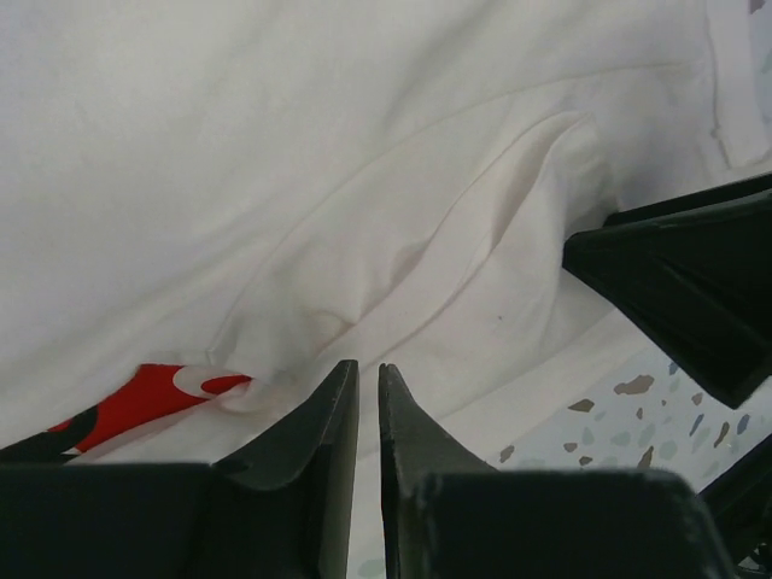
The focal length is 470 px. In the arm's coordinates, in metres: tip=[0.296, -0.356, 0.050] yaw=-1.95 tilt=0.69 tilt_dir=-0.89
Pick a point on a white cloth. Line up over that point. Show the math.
White cloth: at (483, 241)
Going straight down, the gripper lands at: (342, 342)
Error right in the image ≈ 0.059 m
Error up in the image ≈ 0.034 m
Image right, in the arm's axes = (cos(yaw), sin(yaw)) = (cos(-1.95), sin(-1.95)) = (-0.370, -0.929)
Image up, in the arm's axes = (-sin(yaw), cos(yaw)) = (0.929, -0.370)
Move = error right × image right + error up × image up = 0.059 × (-0.370, -0.929) + 0.034 × (0.929, -0.370) = (0.010, -0.067) m
Goal = tip + move = (0.296, -0.356) + (0.010, -0.067) = (0.306, -0.423) m
Length of the move = √(0.010² + (-0.067)²) = 0.068 m
Lined up already (within 0.02 m)? 0.068 ≥ 0.02, so no
